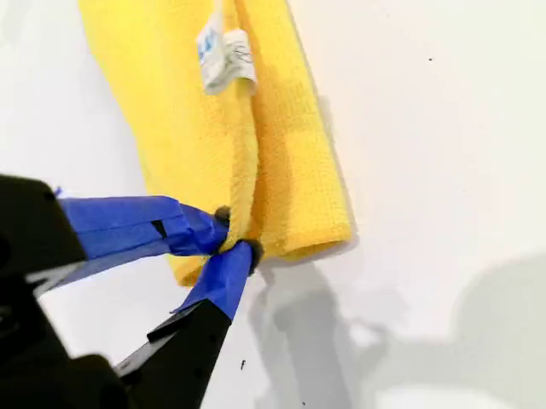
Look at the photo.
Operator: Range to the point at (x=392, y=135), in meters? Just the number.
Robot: 0.140
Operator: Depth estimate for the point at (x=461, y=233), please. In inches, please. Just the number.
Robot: 5.1
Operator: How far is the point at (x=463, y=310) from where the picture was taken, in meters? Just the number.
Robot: 0.130
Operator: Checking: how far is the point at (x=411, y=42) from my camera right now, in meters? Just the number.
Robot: 0.139
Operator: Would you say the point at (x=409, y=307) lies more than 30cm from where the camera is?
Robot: no
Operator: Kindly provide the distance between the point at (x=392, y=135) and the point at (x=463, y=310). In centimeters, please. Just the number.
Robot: 6.5
